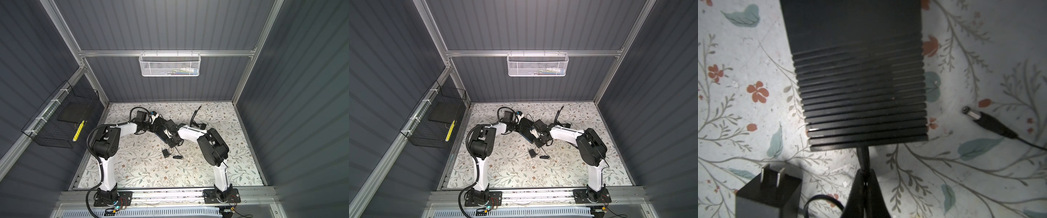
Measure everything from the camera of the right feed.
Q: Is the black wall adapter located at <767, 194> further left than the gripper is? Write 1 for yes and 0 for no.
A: 1
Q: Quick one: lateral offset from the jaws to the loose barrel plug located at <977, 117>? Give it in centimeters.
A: Right by 7.5 cm.
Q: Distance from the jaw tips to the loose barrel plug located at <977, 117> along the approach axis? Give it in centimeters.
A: About 0.7 cm.
